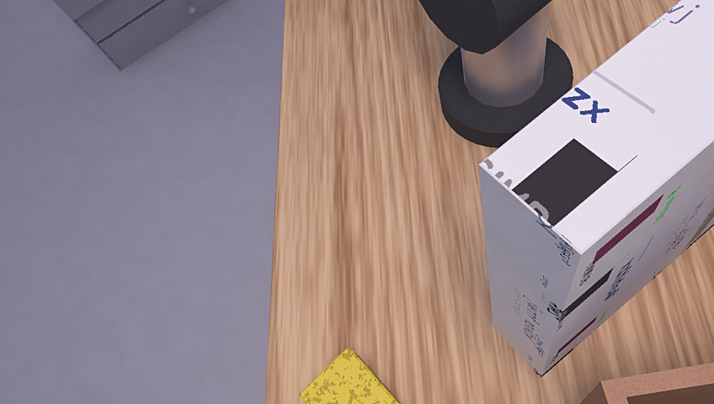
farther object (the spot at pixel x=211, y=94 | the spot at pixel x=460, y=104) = the spot at pixel x=211, y=94
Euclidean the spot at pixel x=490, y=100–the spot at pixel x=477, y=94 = 1.4 cm
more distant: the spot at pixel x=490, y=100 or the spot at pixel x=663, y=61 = the spot at pixel x=490, y=100
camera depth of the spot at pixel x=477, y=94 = 53.6 cm
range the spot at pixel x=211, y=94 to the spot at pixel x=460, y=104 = 141.6 cm
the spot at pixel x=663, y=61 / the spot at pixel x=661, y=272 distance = 29.1 cm
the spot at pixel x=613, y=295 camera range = 36.1 cm
